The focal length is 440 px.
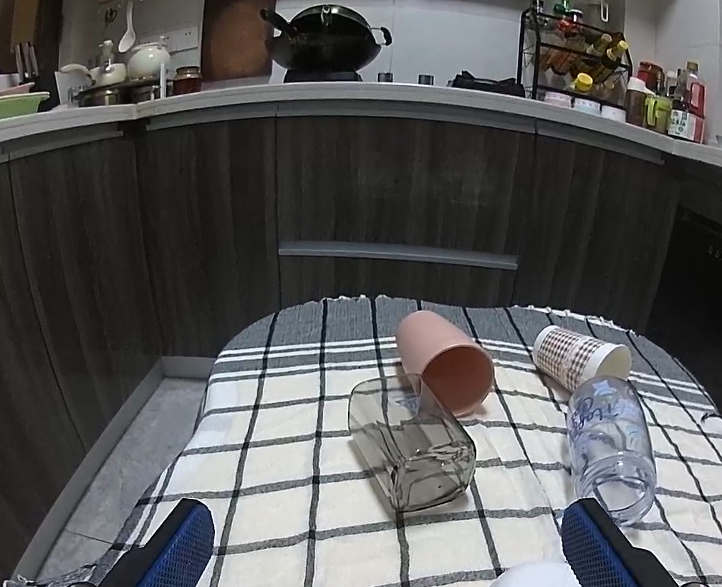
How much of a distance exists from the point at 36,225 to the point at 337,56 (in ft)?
2.811

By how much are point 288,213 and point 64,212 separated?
0.526m

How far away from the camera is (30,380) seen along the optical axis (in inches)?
25.78

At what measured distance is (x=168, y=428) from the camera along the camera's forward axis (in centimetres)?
106.7

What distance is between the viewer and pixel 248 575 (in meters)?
0.221

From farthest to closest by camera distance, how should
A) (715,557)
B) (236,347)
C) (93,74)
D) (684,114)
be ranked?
1. (93,74)
2. (684,114)
3. (236,347)
4. (715,557)

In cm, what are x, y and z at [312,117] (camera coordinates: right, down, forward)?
(-11.4, -41.1, 96.2)

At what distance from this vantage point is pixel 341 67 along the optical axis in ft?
3.766

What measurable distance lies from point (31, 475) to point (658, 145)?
1.559 m

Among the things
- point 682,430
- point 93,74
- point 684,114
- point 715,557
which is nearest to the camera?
point 715,557

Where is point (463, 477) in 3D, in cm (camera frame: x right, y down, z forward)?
(7.0, 12.5, 27.8)

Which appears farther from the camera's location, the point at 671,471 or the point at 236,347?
the point at 236,347

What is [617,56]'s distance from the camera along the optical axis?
3.652ft

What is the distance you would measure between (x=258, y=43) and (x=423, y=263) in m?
1.039

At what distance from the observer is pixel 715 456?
31.4 centimetres

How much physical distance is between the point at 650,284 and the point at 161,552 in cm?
126.0

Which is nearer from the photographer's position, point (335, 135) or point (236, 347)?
point (236, 347)

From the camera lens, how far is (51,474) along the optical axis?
0.680m

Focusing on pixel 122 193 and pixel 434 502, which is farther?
pixel 122 193

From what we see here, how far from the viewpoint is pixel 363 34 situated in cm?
105.7

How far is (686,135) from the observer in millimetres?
887

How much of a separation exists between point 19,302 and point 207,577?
69.9 cm

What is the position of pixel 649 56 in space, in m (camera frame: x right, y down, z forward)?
(0.974, -0.909, 1.155)
